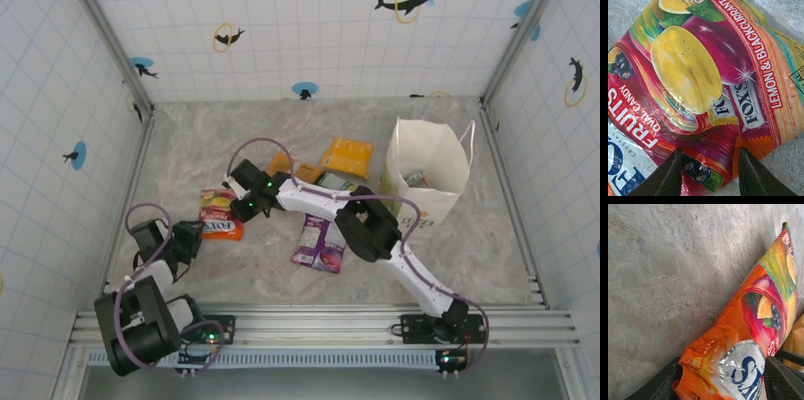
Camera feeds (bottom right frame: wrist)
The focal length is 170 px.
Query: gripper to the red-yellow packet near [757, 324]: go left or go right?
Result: Right, that's it.
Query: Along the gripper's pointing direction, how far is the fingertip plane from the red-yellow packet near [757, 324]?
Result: Estimated 2.2cm.
